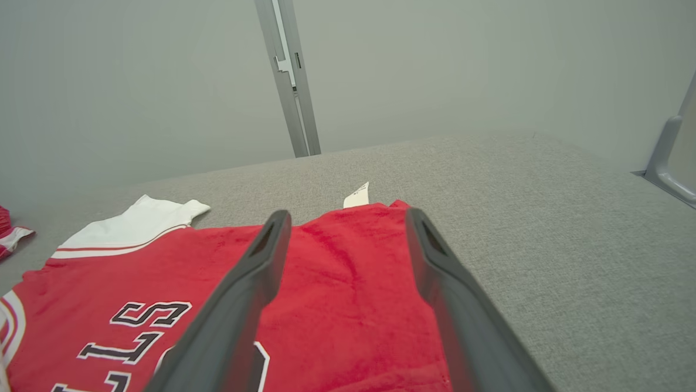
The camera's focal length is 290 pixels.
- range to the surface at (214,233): 0.282 metres
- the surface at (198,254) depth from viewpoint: 0.276 metres
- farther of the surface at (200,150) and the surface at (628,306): the surface at (200,150)
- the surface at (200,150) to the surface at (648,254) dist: 0.868 metres
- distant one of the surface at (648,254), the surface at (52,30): the surface at (52,30)
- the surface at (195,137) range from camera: 0.761 metres
